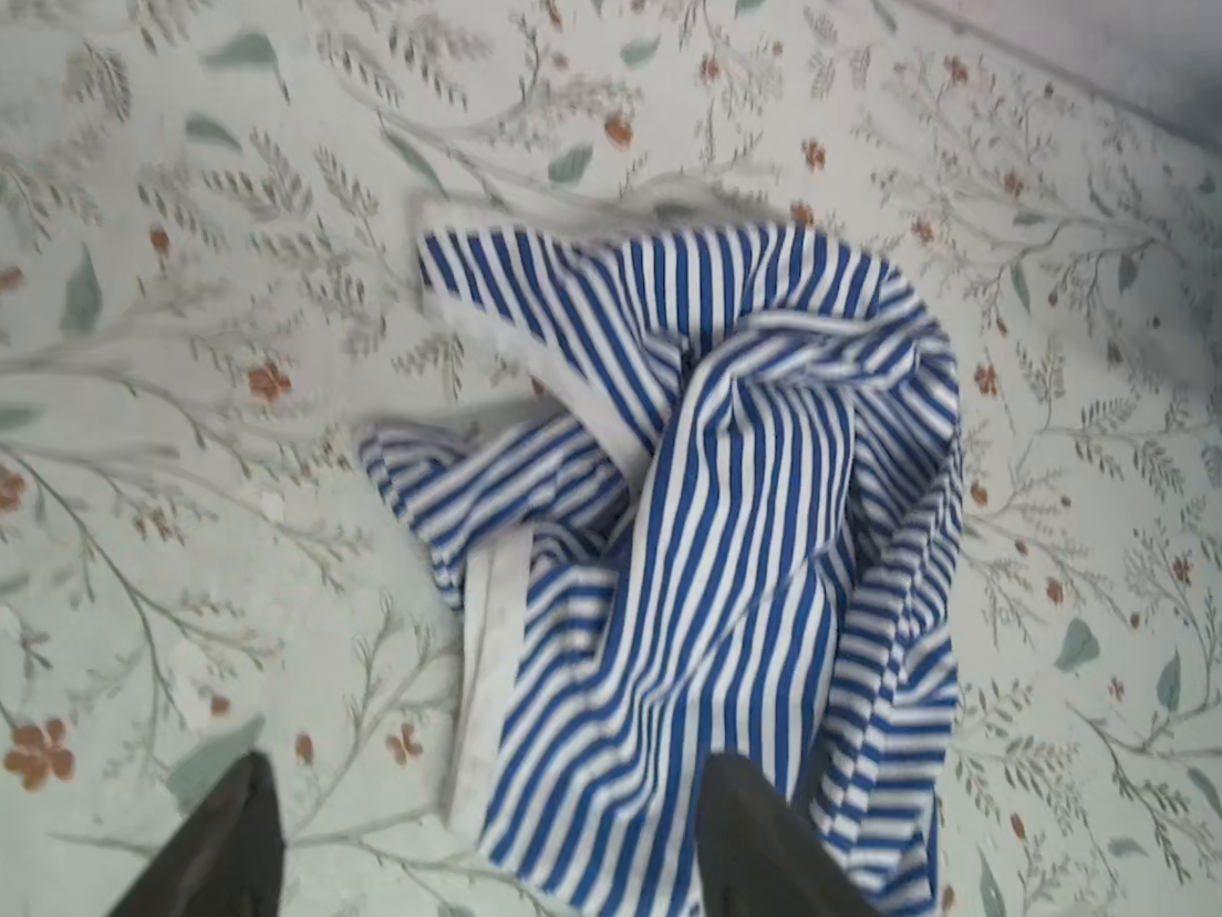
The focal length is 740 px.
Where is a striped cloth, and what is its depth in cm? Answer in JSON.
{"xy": [696, 547], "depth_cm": 26.0}
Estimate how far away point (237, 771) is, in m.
0.089
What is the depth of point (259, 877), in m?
0.085
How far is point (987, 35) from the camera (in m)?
0.479
